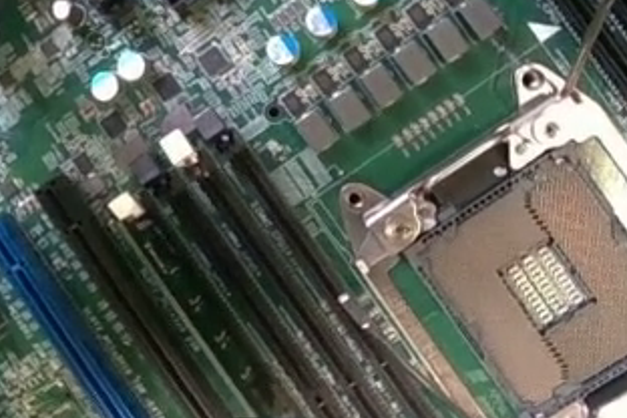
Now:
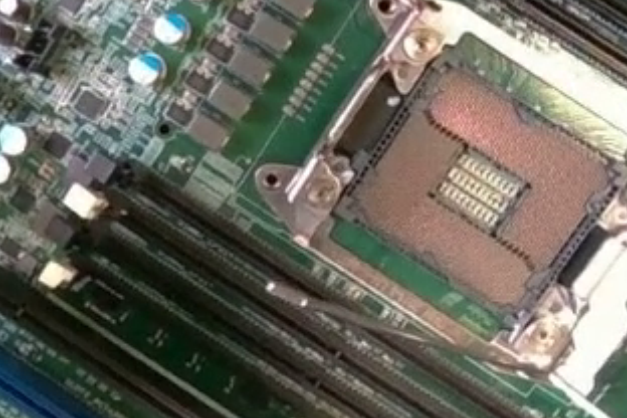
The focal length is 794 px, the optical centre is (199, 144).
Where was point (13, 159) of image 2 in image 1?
[122, 83]
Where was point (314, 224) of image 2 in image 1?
[379, 255]
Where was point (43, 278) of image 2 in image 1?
[112, 205]
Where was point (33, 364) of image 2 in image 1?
[60, 280]
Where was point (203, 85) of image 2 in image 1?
[328, 86]
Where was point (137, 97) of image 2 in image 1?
[261, 72]
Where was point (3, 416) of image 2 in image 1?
[11, 317]
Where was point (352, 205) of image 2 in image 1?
[422, 253]
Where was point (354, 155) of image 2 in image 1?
[443, 207]
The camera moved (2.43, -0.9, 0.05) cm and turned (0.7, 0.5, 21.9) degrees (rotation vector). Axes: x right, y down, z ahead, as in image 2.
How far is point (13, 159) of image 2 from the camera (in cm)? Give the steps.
In image 1: (122, 83)
Lens distortion: small
Corrected for the turn = (122, 83) rotated by (-0.7, -0.5, -21.9) degrees = (100, 127)
Parallax in x = 100 - 13 = 87 px
Pixels from centre = 100 - 199 = -99 px
Depth = (focal length × move right - pixels from centre × move ahead) / parallax = (794 × 2.43 - (-99) × 0.05) / 87 = (1929.42 - (-4.95)) / 87 = 1934.37 / 87 = 22.2 cm
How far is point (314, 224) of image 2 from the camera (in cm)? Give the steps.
In image 1: (379, 255)
Lens distortion: small
Corrected for the turn = (379, 255) rotated by (-0.7, -0.5, -21.9) degrees = (402, 191)
Parallax in x = 402 - 314 = 88 px
Pixels from centre = 402 - 199 = 203 px
Depth = (focal length × move right - pixels from centre × move ahead) / parallax = (794 × 2.43 - 203 × 0.05) / 88 = (1929.42 - 10.15) / 88 = 1919.27 / 88 = 21.8 cm
